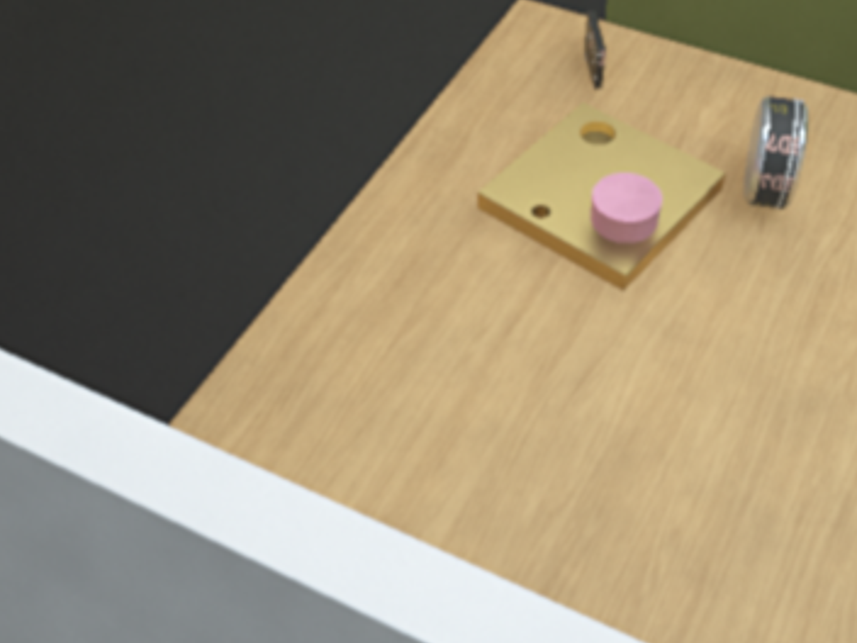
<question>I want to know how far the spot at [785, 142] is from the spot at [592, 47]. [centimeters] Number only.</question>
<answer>22</answer>
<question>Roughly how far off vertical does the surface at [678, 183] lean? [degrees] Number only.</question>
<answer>90</answer>
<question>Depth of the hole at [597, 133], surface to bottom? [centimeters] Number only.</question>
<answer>1</answer>
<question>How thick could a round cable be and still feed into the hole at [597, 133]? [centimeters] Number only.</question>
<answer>3</answer>
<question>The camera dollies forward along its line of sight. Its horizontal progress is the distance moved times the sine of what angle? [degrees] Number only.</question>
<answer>40</answer>
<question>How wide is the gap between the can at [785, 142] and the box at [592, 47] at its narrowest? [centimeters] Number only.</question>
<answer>14</answer>
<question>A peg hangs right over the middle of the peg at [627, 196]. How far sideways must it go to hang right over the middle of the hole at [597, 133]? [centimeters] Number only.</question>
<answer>10</answer>
